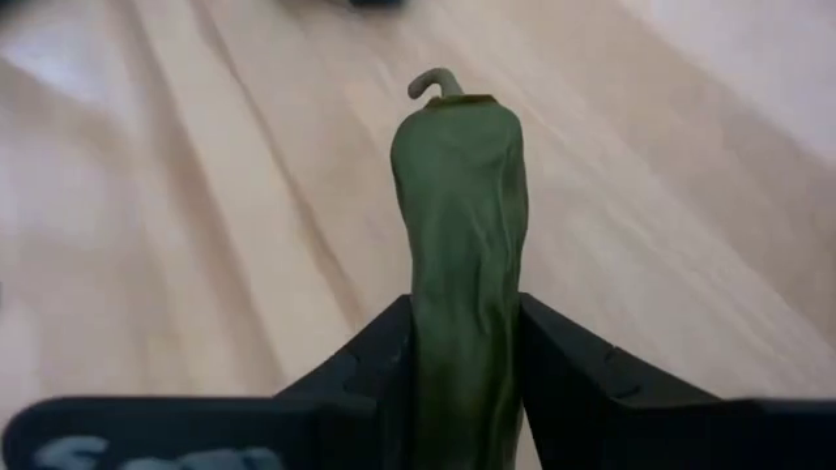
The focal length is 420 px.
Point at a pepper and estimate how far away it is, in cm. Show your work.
Pixel: (457, 144)
Opposite edges: (412, 273), (519, 265)
Span in the image = sqrt((519 - 412)^2 + (273 - 265)^2) = 107 px
Physical span: about 2.5 cm
Distance = focal length * physical span / span in the image = 420 * 2.5 / 107 = 9.8 cm
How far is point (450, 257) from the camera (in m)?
0.092
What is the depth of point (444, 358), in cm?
8.8
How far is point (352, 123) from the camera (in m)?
0.228
